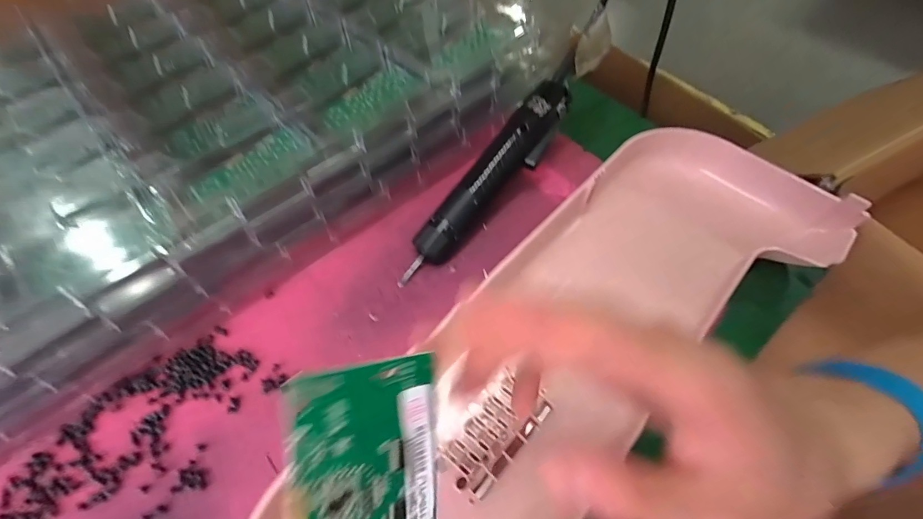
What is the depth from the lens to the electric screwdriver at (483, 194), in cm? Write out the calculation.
Opposite edges: (566, 82), (401, 286)
Real size across the line of sight ≈ 22.8 cm
Size in pixels = √((566 - 401)² + (286 - 82)²) = 262 px
Focal length ≈ 390 px
Distance from the camera = focal length × real size / size in pixels = 390 × 22.8 / 262 = 33.9 cm
